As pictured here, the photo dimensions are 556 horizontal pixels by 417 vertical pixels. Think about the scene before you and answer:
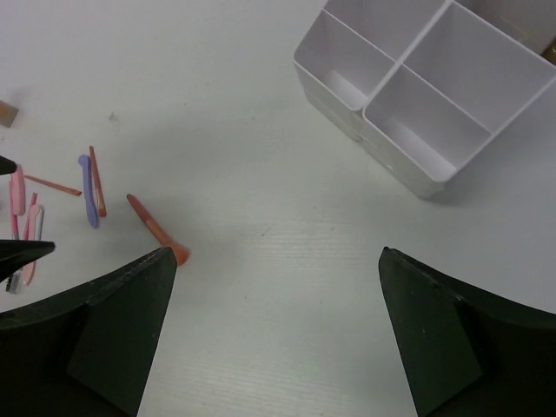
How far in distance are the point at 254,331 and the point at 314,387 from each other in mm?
77

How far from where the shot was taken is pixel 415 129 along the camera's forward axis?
343 mm

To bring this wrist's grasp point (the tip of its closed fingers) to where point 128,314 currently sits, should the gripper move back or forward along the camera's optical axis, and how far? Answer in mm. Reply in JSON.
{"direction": "back", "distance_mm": 44}

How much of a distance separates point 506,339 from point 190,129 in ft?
1.340

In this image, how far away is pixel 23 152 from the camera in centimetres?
48.7

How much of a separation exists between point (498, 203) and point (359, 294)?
15.6cm

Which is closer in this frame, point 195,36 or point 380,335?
point 380,335

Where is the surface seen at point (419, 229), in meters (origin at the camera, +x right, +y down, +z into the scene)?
(0.140, 0.022, 0.332)

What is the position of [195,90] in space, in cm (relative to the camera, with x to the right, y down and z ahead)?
(-10.3, -14.9, 43.8)

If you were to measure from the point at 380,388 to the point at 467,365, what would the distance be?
26.7 cm

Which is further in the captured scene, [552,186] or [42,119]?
[42,119]

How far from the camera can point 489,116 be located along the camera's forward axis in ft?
1.047

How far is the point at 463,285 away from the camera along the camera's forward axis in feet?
0.319

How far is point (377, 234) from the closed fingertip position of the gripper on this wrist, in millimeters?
217

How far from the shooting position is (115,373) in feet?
0.317

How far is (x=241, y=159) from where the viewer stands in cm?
39.8

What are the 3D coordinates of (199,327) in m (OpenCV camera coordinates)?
(-0.080, 0.128, 0.363)

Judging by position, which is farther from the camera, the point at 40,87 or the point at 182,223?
the point at 40,87

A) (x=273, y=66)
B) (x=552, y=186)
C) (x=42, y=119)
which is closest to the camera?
(x=552, y=186)

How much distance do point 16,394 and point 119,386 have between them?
0.133 feet

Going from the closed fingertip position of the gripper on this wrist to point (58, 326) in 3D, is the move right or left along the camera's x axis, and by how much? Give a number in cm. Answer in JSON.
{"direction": "left", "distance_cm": 4.6}

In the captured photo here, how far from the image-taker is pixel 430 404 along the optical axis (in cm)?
9.9

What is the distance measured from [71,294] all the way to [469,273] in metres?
0.323

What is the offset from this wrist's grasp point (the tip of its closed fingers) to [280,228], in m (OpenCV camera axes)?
(0.005, 0.002, 0.217)

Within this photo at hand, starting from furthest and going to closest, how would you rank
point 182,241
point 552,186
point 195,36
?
point 195,36, point 182,241, point 552,186

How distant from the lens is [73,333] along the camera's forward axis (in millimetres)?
78

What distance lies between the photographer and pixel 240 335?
350 mm
